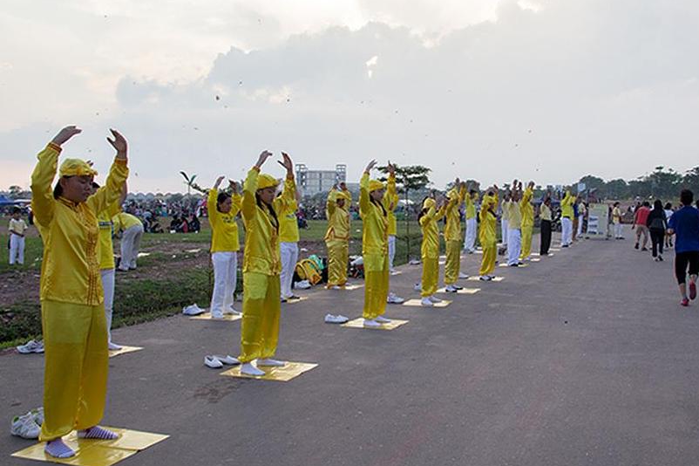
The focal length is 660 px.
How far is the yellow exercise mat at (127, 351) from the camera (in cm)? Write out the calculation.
Edge pixels: (109, 354), (142, 347)
Actual span ≈ 39.0 cm
Span in the image = √((142 - 109)² + (354 - 347)²) = 34 px
Distance = focal length · actual span / span in the image = 660 · 39.0 / 34 = 757.1 cm
